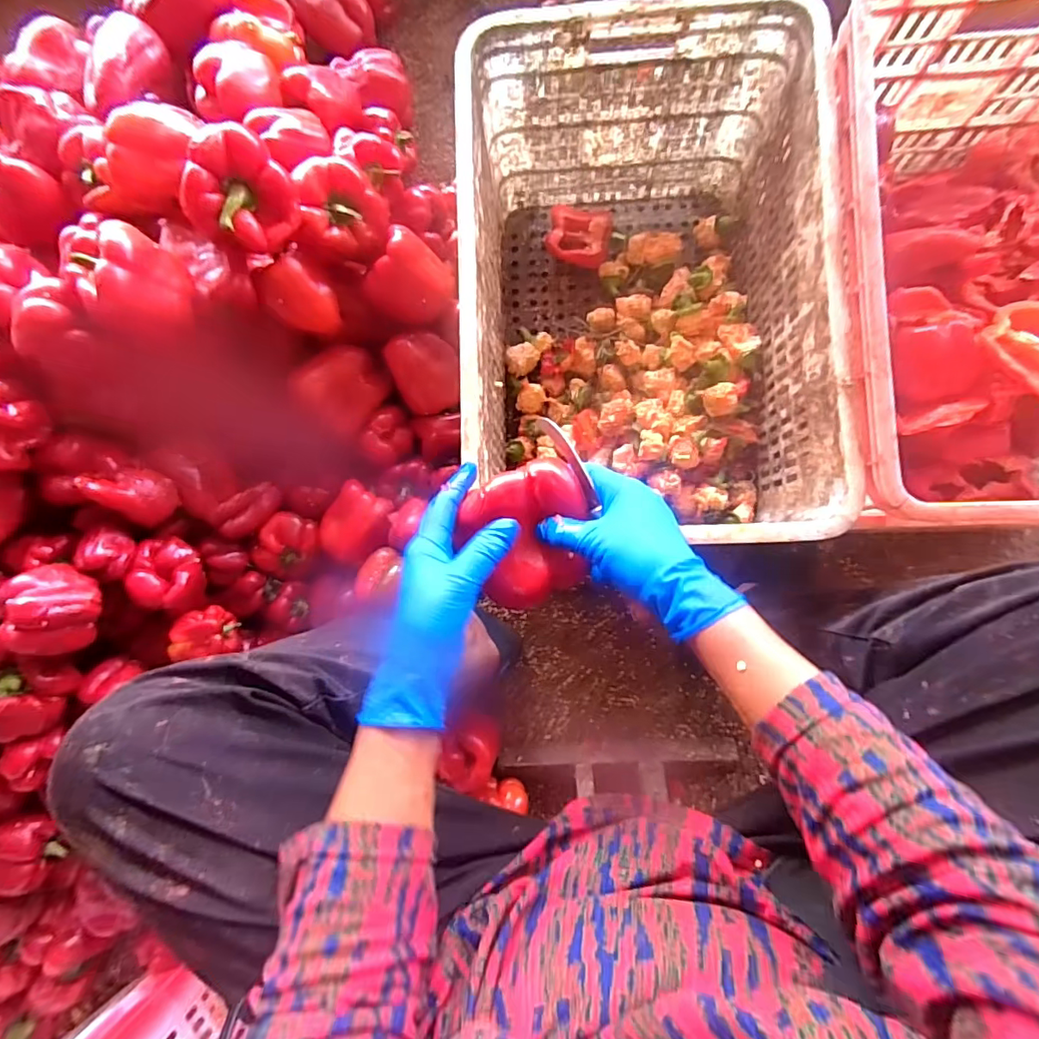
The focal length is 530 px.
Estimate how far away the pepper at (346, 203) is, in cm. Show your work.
Edges: (340, 156), (340, 262)
Physical span ≈ 11.8 cm
Span in pixels = 262 − 156 = 106 px
Depth = focal length × physical span ÷ span in pixels = 530 × 11.8 ÷ 106 = 59.0 cm
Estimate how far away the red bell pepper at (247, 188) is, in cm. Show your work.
Edges: (239, 123), (240, 249)
Physical span ≈ 12.4 cm
Span in pixels = √((240 − 239)² + (249 − 123)²) = 126 px
Depth = focal length × physical span ÷ span in pixels = 530 × 12.4 ÷ 126 = 52.2 cm
